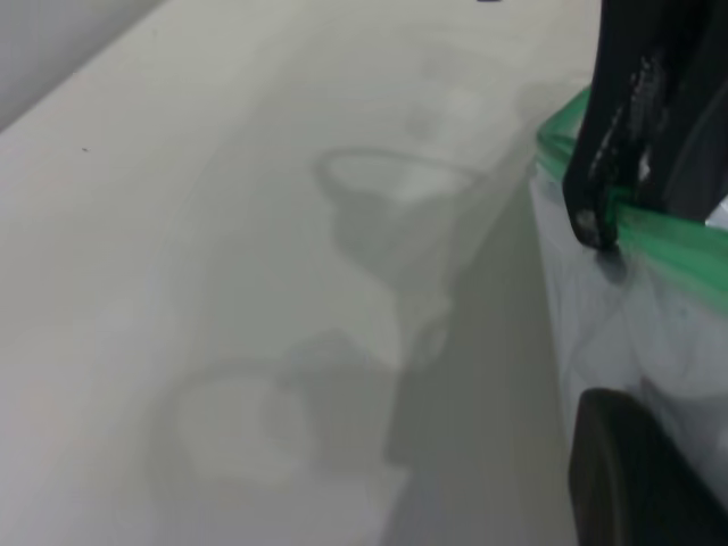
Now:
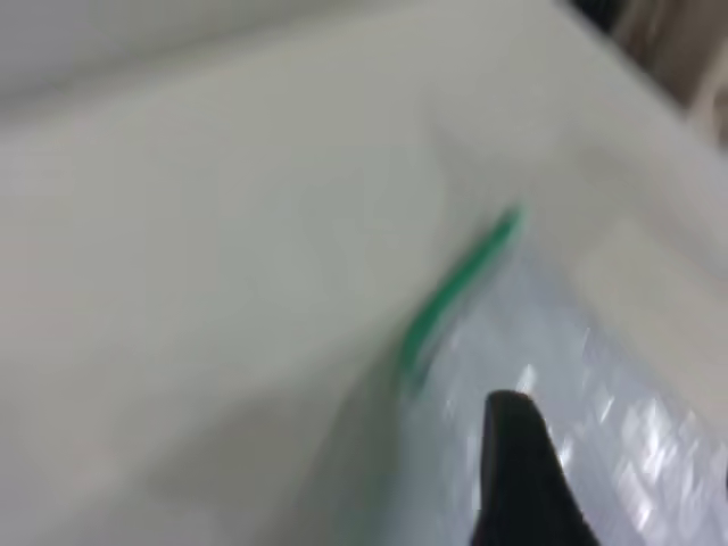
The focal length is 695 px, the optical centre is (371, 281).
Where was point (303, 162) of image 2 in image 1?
[195, 141]
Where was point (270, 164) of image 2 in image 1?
[156, 161]
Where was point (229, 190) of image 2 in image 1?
[114, 212]
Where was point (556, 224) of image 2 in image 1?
[517, 81]
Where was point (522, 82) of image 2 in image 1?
out of view
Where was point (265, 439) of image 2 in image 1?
[239, 487]
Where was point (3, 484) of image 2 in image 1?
out of view
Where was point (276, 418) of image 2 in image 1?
[246, 454]
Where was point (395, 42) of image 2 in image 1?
out of view
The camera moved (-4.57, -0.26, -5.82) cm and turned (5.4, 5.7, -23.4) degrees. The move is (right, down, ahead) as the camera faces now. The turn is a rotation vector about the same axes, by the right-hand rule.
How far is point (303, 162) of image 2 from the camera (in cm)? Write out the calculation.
Same point in image 1: (195, 141)
Lens distortion: small
Corrected for the turn = (195, 141) rotated by (-5.4, -5.7, 23.4) degrees = (184, 131)
Shift in x = 184 - 303 = -119 px
Pixels from centre = 184 - 371 = -187 px
Depth = (focal length × move right - pixels from centre × move ahead) / shift = (695 × (-4.57) - (-187) × (-5.82)) / (-119) = (-3176.15 - 1088.34) / (-119) = -4264.49 / (-119) = 35.8 cm
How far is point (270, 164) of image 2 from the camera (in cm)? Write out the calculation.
Same point in image 1: (156, 161)
Lens distortion: small
Corrected for the turn = (156, 161) rotated by (-5.4, -5.7, 23.4) degrees = (138, 133)
Shift in x = 138 - 270 = -132 px
Pixels from centre = 138 - 371 = -233 px
Depth = (focal length × move right - pixels from centre × move ahead) / shift = (695 × (-4.57) - (-233) × (-5.82)) / (-132) = (-3176.15 - 1356.06) / (-132) = -4532.21 / (-132) = 34.3 cm
